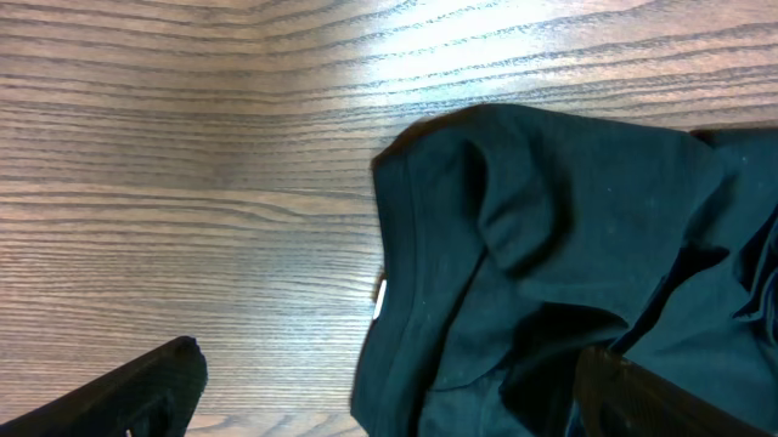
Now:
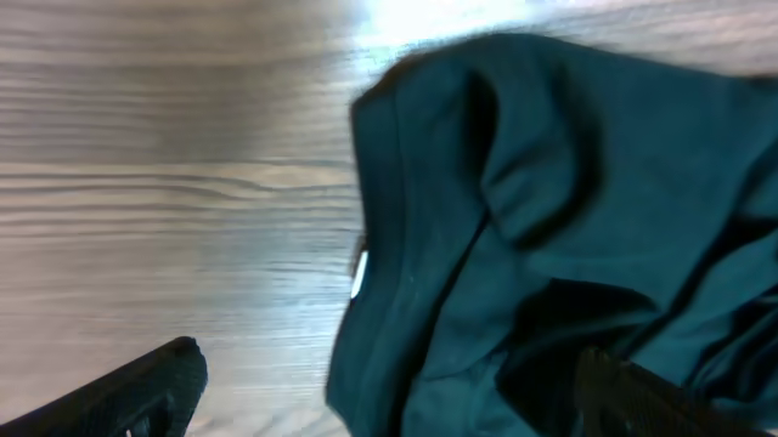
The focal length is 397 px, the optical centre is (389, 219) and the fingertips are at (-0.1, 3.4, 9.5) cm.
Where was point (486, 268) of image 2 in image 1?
[487, 293]
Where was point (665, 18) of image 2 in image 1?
[628, 90]
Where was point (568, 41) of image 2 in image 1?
[545, 109]
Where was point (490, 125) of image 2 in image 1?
[482, 180]
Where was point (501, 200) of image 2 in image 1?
[495, 238]
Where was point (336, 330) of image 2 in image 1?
[359, 346]
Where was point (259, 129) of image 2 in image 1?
[293, 166]
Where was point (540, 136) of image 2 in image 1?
[523, 187]
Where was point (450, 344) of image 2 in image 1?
[458, 359]
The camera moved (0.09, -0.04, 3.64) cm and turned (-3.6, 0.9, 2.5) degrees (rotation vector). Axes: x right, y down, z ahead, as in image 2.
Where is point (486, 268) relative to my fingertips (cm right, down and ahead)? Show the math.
Same point in image 1: (487, 293)
Lens distortion: small
Without the rotation = (487, 293) rotated by (3.6, -0.9, -2.5) degrees = (482, 263)
Shift in y = 263 − 268 = -5 px, too small to triangulate
Depth ≈ 21.0 cm
Right of the camera = (x − centre x) × depth / focal length = (486 − 389) × 21.0 / 397 = 5.1 cm
Down from the camera = (y − centre y) × depth / focal length = (268 − 219) × 21.0 / 397 = 2.6 cm
From the fingertips = (right, down, depth) − fingertips = (5.1, 2.6, 21.0) − (-0.1, 3.4, 9.5) = (5.2, -0.8, 11.5) cm
Is that point where the fingertips would close? no
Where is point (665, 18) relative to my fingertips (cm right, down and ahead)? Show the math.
Same point in image 1: (628, 90)
Lens distortion: small
Without the rotation = (628, 90) rotated by (3.6, -0.9, -2.5) degrees = (619, 53)
Shift in x = 619 − 665 = -46 px
Pixels from centre = 619 − 389 = 230 px
Depth = (focal length × move right − pixels from centre × move ahead) / shift = (397 × 0.09 − 230 × 3.64) / (-46) = (35.73 − 837.2) / (-46) = -801.47 / (-46) = 17.4 cm
Right of the camera ≈ 12.3 cm
Down from the camera ≈ -8.9 cm
From the fingertips = (right, down, depth) − fingertips = (12.3, -8.9, 17.4) − (-0.1, 3.4, 9.5) = (12.4, -12.3, 7.9) cm
Is that point where the fingertips would close? no
